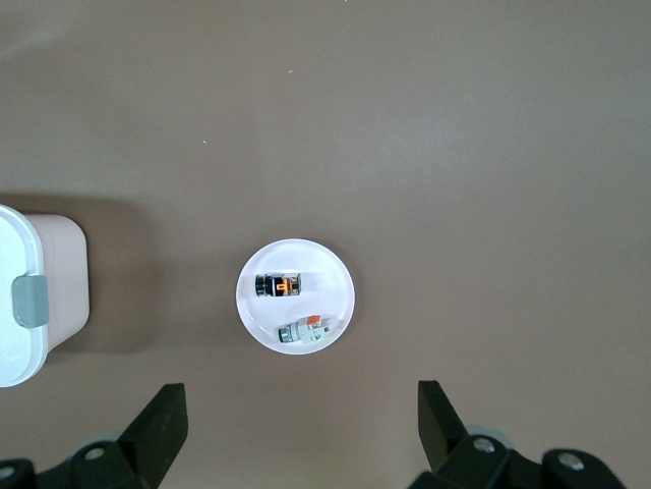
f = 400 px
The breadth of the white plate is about 0.184 m.
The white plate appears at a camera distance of 0.616 m.
